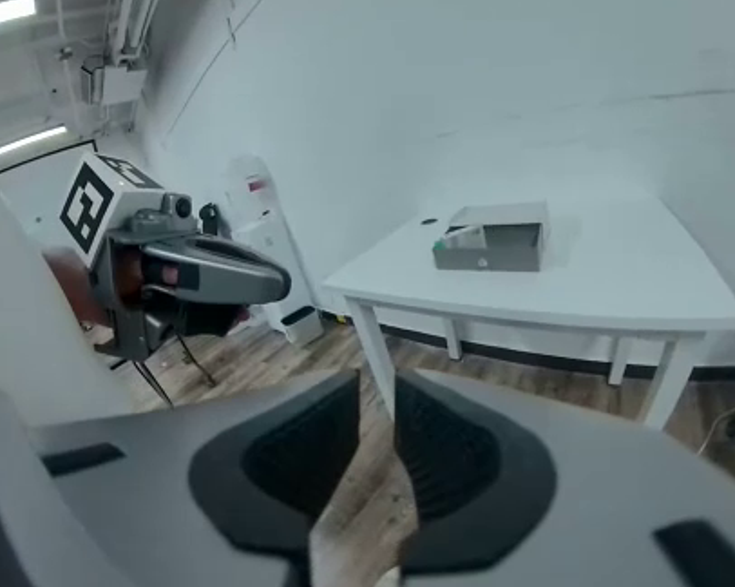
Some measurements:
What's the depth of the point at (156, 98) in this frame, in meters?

About 2.337m.

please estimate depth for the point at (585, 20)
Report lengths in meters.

About 0.379m.

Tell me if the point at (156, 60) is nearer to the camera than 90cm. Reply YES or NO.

NO.

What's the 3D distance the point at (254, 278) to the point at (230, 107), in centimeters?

About 203.4cm.

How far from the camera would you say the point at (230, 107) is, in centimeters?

About 151.7cm.

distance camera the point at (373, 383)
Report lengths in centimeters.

About 135.0cm.

